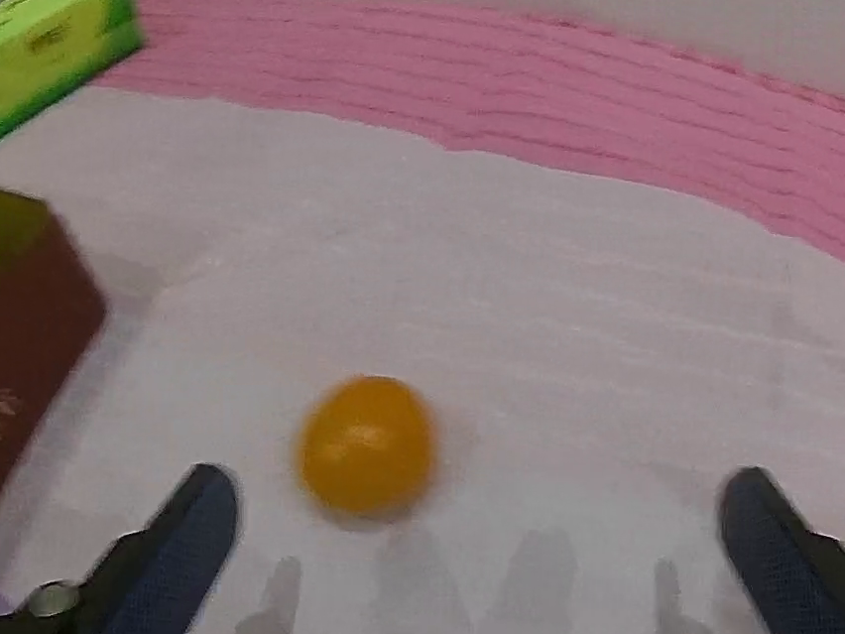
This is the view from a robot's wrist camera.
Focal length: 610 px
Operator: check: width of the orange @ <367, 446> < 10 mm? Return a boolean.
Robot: false
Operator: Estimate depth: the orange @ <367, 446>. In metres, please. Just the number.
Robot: 0.146
